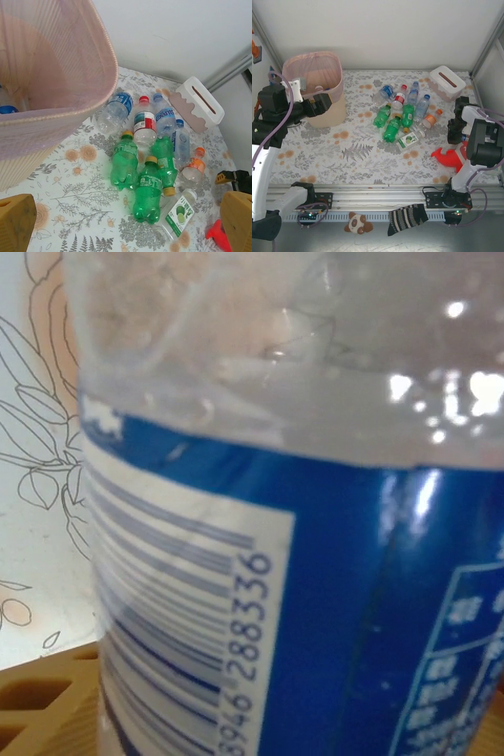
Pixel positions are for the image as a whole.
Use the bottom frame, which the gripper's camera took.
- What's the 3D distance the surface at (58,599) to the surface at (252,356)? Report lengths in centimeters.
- 7.8 cm
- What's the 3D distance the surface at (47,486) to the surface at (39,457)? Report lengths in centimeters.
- 0.7 cm
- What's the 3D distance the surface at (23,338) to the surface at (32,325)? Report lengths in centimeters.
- 0.3 cm
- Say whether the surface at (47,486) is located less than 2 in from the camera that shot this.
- no
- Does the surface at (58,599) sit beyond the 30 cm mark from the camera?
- no
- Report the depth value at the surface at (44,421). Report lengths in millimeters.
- 88 mm
